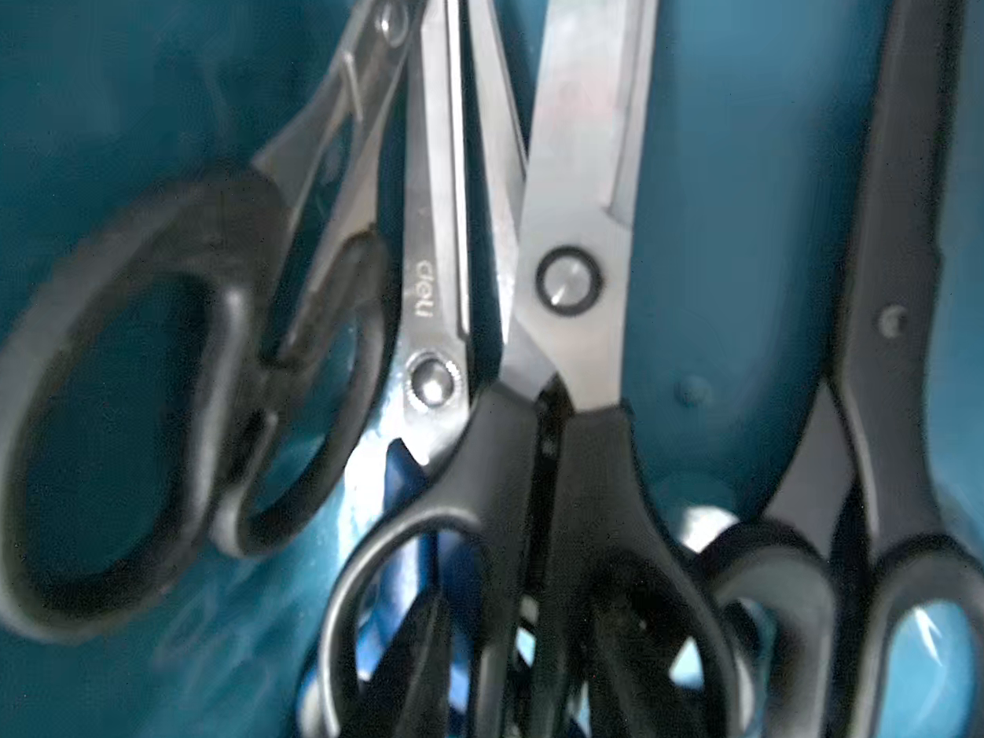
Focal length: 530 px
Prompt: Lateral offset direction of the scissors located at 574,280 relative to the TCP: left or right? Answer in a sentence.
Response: With respect to the fingers, the scissors located at 574,280 is located on the right.

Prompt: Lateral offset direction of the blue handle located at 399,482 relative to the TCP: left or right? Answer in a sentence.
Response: With respect to the fingers, the blue handle located at 399,482 is located on the left.

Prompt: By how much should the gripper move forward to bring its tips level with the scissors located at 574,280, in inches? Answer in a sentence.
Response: The forward offset of the scissors located at 574,280 from the gripper's fingertips along the gripper's axis is 0.4 in.

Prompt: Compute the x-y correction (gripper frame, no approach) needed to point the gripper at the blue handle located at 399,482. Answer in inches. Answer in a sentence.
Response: The in-plane displacement from the gripper axis to the blue handle located at 399,482 amounts to 0.7 in left and 0.9 in up.

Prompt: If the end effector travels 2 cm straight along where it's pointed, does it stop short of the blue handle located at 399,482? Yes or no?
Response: No

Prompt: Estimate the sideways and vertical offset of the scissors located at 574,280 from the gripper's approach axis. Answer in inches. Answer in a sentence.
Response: To center the scissors located at 574,280 on the tool axis, the gripper moves 0.4 in right and 2.3 in up.

